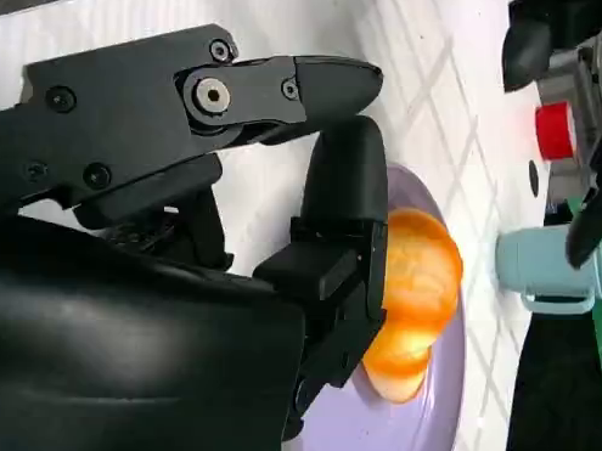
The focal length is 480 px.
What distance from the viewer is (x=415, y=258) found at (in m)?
0.266

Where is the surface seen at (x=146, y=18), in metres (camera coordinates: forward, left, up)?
(0.196, 0.065, 0.087)

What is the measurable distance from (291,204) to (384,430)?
147mm

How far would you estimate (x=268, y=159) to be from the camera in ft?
0.791

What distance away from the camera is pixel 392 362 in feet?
0.859

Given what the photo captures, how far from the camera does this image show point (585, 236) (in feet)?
0.715

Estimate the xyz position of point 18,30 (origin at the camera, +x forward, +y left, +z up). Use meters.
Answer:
(0.154, 0.093, 0.064)

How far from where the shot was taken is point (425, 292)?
0.868 ft

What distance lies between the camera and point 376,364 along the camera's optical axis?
10.27 inches

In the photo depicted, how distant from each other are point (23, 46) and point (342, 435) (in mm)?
226

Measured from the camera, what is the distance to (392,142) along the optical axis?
0.340 m

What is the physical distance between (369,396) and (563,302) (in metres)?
0.320

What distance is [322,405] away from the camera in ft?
0.802

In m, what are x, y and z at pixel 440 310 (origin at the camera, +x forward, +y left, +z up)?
(0.267, -0.078, -0.048)

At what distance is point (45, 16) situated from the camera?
161 millimetres

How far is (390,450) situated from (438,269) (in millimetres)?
112
